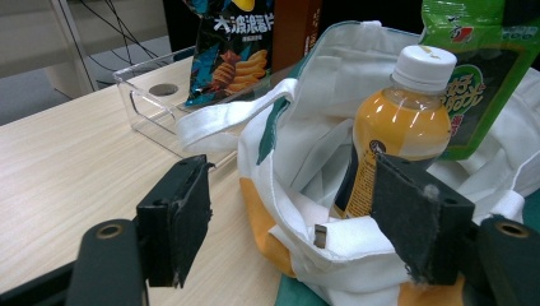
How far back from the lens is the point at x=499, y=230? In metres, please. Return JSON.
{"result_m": 0.06}

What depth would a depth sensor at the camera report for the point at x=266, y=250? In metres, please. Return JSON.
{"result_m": 0.19}

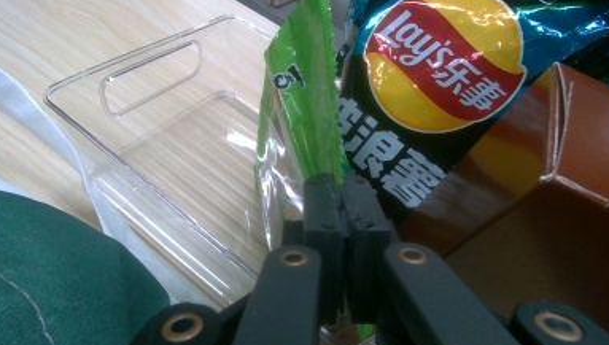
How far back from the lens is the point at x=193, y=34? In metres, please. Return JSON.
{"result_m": 0.25}

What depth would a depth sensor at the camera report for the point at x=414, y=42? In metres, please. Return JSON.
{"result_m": 0.14}

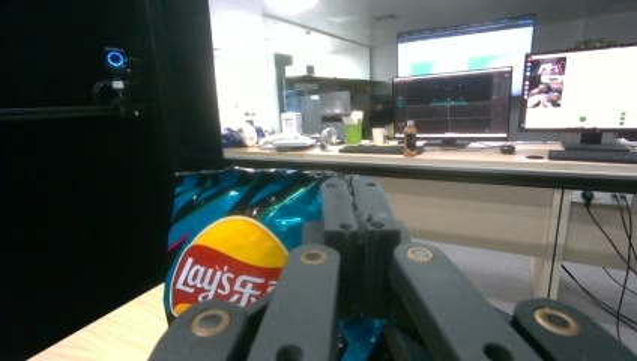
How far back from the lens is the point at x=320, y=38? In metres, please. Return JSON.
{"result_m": 4.47}

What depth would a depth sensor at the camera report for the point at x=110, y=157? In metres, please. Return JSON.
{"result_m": 1.32}

